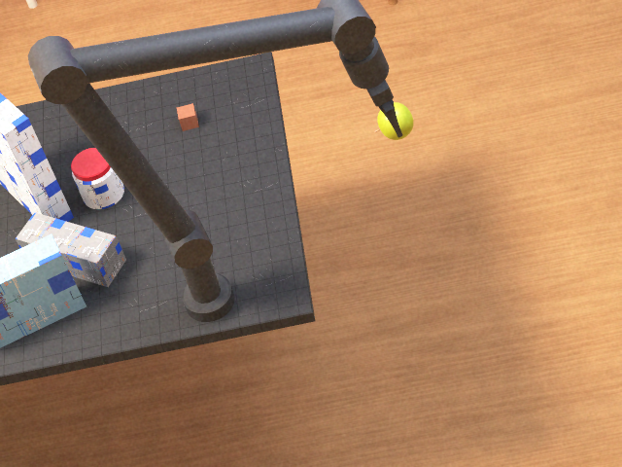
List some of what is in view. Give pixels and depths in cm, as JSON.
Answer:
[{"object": "cube", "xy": [188, 117], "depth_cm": 289.6}]

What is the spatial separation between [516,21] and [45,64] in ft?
6.936

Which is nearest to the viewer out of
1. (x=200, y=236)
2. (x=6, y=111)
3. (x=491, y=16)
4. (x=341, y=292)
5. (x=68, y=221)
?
(x=200, y=236)

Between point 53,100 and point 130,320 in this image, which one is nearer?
point 53,100

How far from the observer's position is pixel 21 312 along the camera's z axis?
2.598 m

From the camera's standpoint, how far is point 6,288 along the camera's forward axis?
254.0cm

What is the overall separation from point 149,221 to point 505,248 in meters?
1.028

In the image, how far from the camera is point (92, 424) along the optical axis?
130.14 inches

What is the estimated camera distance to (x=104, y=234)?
267.1 cm

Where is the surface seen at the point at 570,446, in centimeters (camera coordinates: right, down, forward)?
(56.2, 45.9, 305.6)

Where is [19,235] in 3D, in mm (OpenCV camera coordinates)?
(-557, 5, 2707)

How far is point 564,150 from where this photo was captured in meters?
3.601

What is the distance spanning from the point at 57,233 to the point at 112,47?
0.662m

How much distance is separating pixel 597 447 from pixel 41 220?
50.21 inches

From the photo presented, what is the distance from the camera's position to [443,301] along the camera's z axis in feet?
11.030

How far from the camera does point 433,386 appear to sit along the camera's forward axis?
321.3 cm

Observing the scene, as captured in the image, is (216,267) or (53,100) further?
(216,267)

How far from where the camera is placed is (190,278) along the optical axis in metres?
2.524
